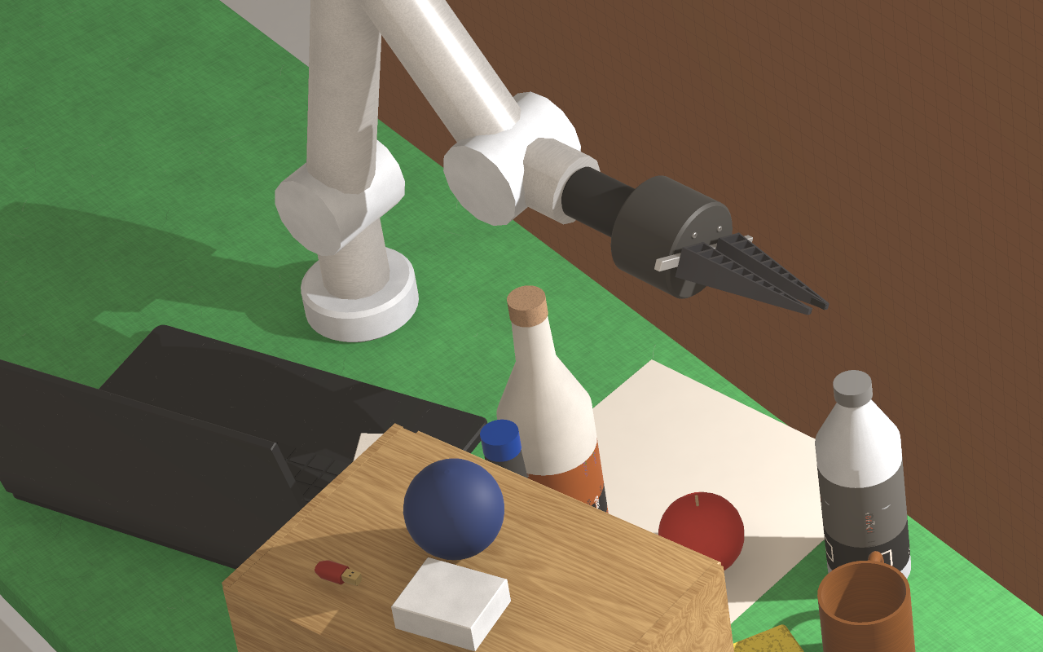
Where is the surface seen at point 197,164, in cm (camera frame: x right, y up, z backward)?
(-30.8, 15.4, -367.3)

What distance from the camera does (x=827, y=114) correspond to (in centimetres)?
371.2

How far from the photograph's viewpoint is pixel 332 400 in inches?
132.48

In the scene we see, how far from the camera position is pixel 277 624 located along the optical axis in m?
2.769

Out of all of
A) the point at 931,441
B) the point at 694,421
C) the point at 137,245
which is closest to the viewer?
the point at 694,421

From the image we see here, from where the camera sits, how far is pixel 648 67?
397.2cm

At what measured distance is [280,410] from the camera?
132.43 inches

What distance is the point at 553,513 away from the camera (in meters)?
2.805

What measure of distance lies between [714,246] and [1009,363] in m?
0.641

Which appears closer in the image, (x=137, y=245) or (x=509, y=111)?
(x=509, y=111)

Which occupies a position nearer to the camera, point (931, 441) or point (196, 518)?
point (196, 518)

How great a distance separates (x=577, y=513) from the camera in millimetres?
2801

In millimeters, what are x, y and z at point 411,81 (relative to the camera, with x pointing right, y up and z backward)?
(-127, 283, -4476)

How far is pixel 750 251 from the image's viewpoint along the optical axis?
3.093m

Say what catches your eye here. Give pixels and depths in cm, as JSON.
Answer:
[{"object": "box", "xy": [451, 604], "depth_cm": 271.2}, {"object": "mug", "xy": [866, 608], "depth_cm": 305.2}]

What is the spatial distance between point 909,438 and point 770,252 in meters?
0.239

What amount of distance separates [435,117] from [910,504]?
83.3 cm

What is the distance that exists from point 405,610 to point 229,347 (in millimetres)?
768
